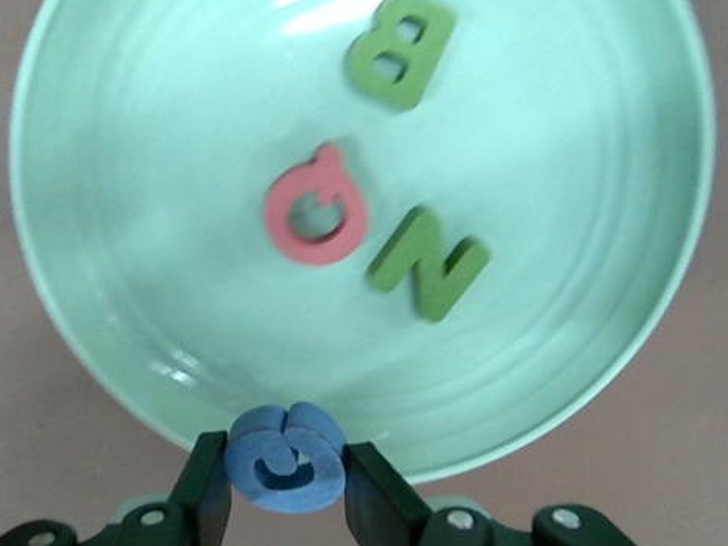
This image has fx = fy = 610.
(1) What distance separates pixel 368,281 from the camera? Give it in cm. Return JSON.
Solution: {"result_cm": 20.4}
(2) What depth does the camera see the small blue letter at? Give it in cm. Return JSON.
Solution: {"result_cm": 14.7}
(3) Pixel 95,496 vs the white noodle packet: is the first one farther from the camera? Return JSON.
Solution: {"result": null}
(4) Please compute the straight-line distance between pixel 381,320 and pixel 98,292. Give it in cm. Return JSON.
Solution: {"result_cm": 9.3}
